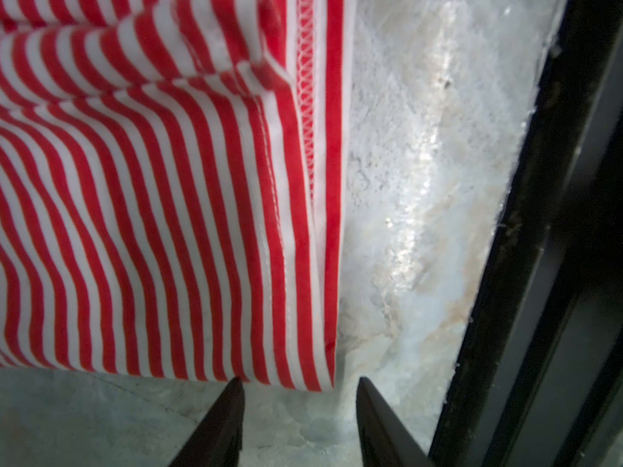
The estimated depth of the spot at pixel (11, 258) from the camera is 10 cm.
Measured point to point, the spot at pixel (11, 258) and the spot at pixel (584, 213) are 20 cm apart.
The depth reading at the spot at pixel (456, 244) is 9 cm.
